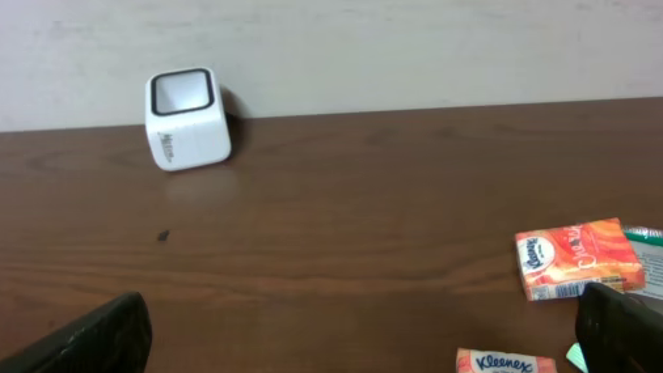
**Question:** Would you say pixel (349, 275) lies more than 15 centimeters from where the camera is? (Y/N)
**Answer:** Y

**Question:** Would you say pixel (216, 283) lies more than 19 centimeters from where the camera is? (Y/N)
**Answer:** Y

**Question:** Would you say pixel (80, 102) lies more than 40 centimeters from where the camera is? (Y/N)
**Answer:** Y

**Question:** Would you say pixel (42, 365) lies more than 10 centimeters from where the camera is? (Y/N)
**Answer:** N

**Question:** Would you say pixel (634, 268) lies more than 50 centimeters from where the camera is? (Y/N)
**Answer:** N

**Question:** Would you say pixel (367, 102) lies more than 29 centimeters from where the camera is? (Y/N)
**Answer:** Y

